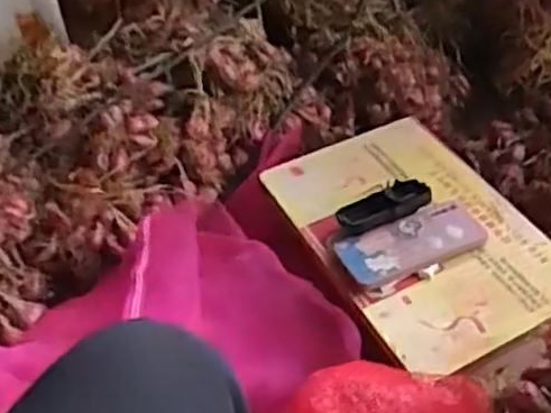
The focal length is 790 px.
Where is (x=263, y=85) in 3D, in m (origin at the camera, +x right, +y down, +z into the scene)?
(-0.012, -0.157, 1.065)

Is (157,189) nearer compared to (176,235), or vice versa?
(176,235)

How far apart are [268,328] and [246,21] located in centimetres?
44.5

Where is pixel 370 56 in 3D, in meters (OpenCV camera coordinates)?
(0.140, -0.216, 1.148)

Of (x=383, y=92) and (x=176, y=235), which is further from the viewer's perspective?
(x=383, y=92)

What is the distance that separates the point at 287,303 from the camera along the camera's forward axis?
863mm

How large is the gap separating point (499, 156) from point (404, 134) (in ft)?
0.617

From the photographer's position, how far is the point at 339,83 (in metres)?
1.133

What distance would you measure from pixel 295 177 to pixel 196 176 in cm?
14.4

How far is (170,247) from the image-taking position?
36.49 inches

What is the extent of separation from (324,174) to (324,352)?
24.5 cm

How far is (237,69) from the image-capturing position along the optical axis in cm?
103.7

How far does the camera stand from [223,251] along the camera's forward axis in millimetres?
911

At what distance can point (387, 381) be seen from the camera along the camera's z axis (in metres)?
0.708

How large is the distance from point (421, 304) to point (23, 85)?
565mm

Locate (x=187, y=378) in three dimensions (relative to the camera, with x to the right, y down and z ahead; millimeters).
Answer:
(-45, 92, 434)

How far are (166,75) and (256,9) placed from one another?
0.154 meters

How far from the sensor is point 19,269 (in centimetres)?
101.3

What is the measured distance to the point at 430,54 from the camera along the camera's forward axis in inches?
48.87

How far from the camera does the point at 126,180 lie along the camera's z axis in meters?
1.024
